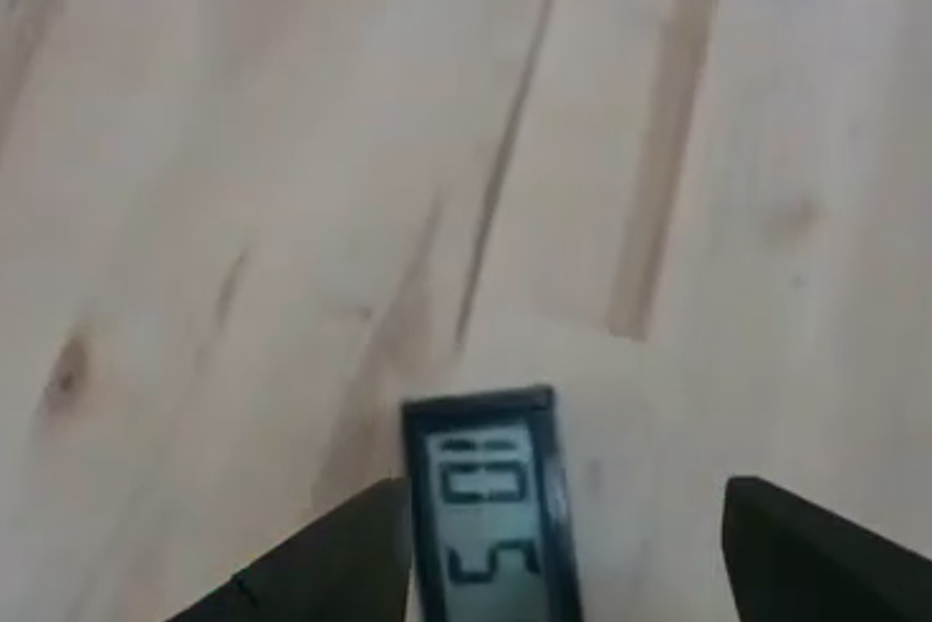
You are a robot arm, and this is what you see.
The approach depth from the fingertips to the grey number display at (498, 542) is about 5 centimetres.
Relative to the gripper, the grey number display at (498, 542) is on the left.
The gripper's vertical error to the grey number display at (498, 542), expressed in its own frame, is 4 centimetres down.
